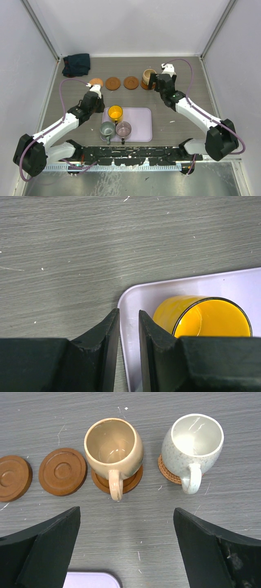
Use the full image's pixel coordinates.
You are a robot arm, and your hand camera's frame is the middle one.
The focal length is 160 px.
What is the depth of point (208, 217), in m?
0.245
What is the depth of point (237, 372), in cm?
3.0
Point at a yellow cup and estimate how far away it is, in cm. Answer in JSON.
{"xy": [203, 319], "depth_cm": 22.8}
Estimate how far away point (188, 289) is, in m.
0.241
